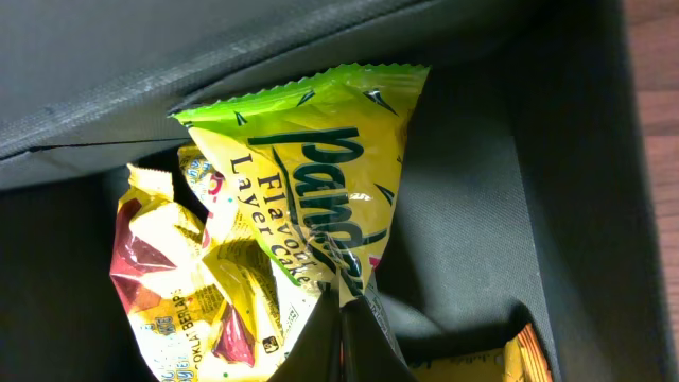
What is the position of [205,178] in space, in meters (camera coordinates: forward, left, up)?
(0.125, 0.048, 0.004)

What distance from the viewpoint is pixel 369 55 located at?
0.082m

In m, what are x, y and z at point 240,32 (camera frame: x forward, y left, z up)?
(0.061, 0.017, 0.028)

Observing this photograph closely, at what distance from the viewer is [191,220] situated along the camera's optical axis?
5.46 inches

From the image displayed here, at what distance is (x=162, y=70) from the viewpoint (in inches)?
2.64

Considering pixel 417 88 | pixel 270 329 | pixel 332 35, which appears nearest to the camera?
pixel 332 35

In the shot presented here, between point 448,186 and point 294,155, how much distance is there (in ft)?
0.244

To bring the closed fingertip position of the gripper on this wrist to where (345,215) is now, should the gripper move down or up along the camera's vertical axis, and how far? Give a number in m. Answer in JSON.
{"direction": "up", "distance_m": 0.028}

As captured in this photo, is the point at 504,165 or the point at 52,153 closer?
the point at 52,153

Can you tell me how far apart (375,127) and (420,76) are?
1.9 centimetres

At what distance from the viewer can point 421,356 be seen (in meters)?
0.149

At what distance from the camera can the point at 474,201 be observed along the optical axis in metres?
0.131

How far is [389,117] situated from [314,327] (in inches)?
2.05

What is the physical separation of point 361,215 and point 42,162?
0.100 meters

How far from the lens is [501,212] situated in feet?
0.422

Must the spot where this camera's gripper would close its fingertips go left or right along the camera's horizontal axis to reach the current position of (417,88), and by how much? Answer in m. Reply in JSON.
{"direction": "right", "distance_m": 0.021}

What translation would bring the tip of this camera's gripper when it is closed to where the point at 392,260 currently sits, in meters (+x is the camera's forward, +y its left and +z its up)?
(0.050, -0.023, 0.005)

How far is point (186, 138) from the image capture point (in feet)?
0.417

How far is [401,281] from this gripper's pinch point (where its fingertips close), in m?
0.057

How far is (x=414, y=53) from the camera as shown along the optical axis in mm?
91

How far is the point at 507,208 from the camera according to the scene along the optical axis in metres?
0.128

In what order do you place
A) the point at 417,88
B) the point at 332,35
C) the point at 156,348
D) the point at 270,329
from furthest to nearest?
the point at 156,348 > the point at 270,329 > the point at 417,88 > the point at 332,35

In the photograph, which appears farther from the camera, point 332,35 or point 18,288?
point 18,288

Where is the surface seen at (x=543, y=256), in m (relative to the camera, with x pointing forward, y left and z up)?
(0.125, -0.076, -0.024)

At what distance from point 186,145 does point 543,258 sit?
0.142 meters

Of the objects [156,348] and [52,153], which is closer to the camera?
[52,153]

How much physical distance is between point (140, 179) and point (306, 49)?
11.0cm
